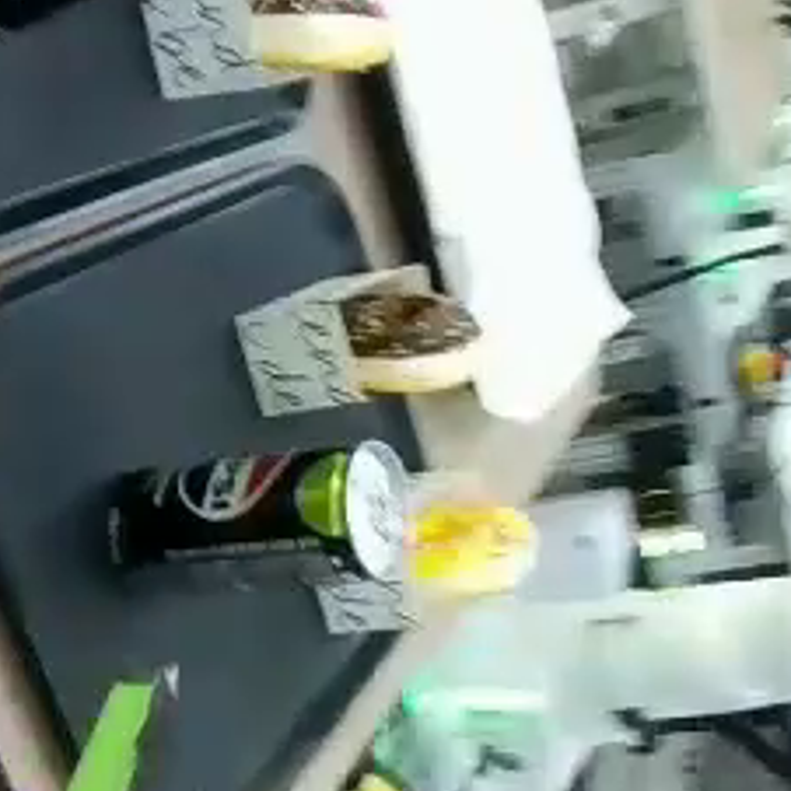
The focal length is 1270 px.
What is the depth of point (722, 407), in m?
2.608
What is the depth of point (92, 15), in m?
0.525
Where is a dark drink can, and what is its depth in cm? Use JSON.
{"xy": [316, 516], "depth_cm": 43.1}
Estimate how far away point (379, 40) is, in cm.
58.2
